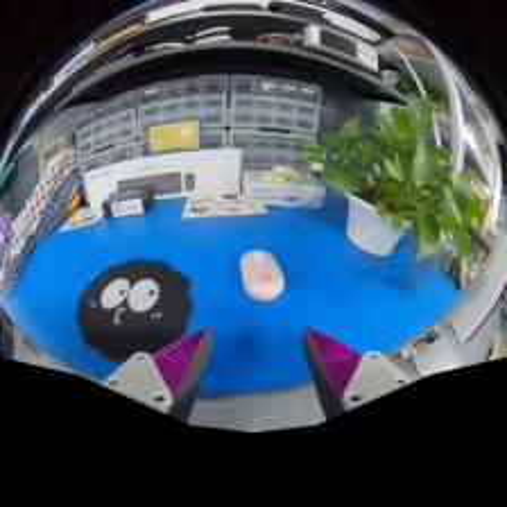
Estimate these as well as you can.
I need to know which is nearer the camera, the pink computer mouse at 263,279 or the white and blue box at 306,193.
the pink computer mouse

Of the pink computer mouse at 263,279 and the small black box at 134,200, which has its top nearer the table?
the pink computer mouse

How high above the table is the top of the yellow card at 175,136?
approximately 9 inches

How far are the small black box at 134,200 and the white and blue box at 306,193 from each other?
approximately 18 inches

